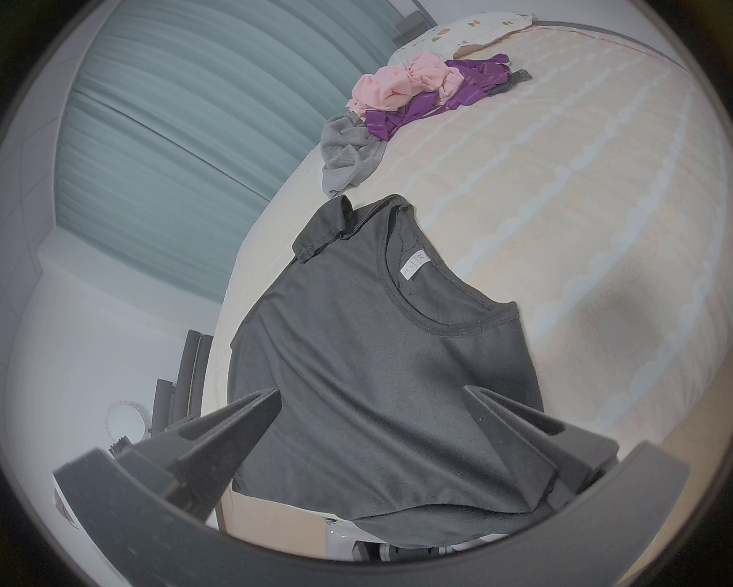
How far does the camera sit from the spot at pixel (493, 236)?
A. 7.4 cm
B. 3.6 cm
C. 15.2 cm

C. 15.2 cm

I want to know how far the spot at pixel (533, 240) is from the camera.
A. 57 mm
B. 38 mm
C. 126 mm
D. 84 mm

C. 126 mm

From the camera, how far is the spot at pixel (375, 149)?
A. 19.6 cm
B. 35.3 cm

B. 35.3 cm

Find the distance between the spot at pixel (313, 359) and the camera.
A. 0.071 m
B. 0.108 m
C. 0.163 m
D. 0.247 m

D. 0.247 m

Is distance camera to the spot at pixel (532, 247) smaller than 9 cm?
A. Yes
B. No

B. No

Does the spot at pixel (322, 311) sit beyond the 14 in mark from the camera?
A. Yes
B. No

B. No

